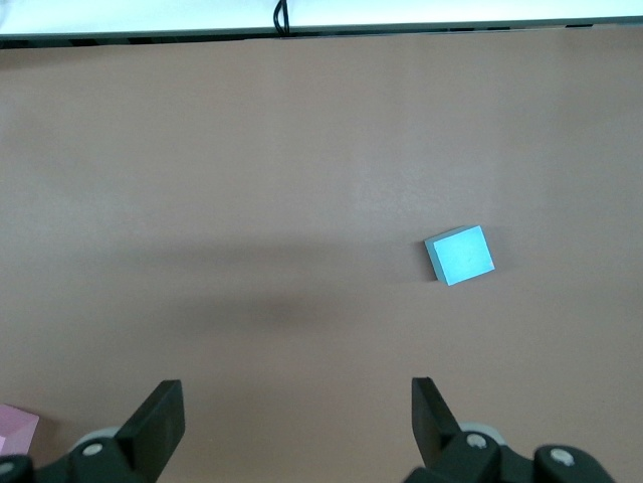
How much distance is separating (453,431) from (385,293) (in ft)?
1.43

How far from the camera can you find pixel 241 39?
1.800ft

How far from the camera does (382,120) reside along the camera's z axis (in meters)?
0.53

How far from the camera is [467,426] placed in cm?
54.9

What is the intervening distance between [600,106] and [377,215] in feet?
1.09

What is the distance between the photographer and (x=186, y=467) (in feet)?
1.89

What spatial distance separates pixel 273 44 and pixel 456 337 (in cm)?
48.1

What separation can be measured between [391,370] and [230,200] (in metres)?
0.33

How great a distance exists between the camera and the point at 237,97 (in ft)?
1.78

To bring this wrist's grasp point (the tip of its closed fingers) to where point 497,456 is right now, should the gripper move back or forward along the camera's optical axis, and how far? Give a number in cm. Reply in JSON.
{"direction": "back", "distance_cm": 6.5}

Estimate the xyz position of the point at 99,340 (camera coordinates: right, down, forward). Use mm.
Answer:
(-332, 145, 572)

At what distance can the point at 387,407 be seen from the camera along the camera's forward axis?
555mm

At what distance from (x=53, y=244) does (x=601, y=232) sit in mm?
780

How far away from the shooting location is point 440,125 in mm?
531

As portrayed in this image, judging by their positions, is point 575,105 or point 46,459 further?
point 46,459

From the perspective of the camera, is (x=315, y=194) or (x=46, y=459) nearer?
(x=315, y=194)

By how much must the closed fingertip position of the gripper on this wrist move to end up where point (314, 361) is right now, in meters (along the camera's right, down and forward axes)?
(-0.002, 0.110, 0.394)

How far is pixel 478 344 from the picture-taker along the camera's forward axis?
543 mm

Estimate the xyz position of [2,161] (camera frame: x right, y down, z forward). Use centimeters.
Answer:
(-47.3, -12.0, 56.7)

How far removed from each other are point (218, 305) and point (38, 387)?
30.7cm

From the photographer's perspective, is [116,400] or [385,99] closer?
[385,99]

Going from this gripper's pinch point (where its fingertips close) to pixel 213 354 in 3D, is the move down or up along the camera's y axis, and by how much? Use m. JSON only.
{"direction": "down", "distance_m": 0.103}

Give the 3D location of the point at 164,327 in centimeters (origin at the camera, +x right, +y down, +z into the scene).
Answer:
(-23.3, 12.3, 56.6)

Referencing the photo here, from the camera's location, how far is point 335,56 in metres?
0.53

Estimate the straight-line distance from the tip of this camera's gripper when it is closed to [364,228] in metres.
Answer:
0.39
